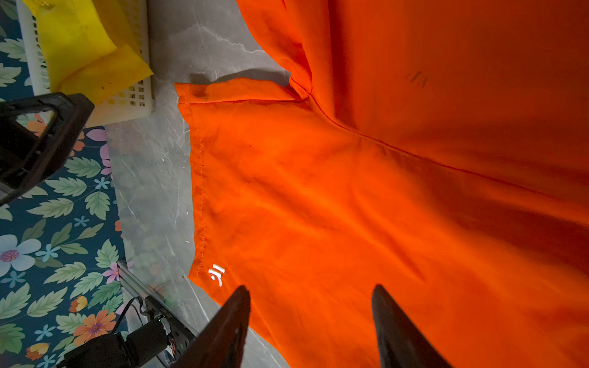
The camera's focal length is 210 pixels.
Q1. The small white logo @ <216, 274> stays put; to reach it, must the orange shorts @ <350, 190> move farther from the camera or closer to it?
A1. farther

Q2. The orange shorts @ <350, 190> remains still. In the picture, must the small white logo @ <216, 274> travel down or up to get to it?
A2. up

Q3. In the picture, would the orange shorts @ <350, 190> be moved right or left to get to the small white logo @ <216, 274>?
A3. left

